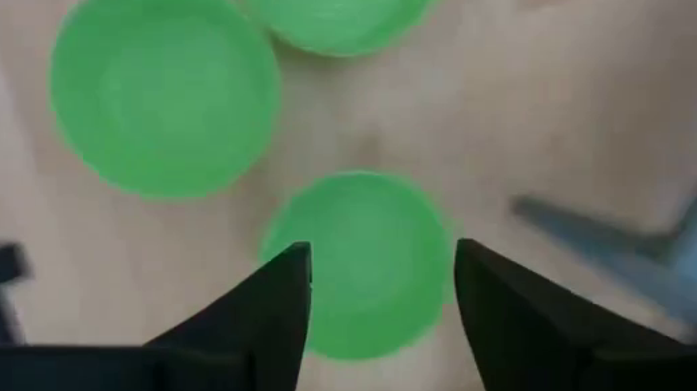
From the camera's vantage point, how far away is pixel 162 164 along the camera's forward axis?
255 millimetres

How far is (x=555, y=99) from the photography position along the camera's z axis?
0.987 ft

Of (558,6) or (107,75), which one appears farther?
(558,6)

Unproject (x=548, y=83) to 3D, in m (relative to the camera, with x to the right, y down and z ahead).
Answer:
(0.138, -0.077, 0.298)

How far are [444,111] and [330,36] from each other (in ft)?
0.293

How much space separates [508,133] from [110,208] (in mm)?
264

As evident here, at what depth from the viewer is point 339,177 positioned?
0.277 m

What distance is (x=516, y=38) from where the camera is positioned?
28.9cm

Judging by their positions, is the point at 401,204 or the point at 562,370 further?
the point at 401,204

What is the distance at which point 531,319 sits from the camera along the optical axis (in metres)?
0.071

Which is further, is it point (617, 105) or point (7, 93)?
point (617, 105)

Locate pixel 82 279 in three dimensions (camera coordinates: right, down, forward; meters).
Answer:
(-0.165, 0.052, 0.266)

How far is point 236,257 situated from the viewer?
0.280m

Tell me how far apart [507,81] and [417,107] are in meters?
0.066

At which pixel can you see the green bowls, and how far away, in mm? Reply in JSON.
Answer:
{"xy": [164, 85], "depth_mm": 256}

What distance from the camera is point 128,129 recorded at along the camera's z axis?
25.2 cm

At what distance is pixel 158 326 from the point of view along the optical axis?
0.278 metres

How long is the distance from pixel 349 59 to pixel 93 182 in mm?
174
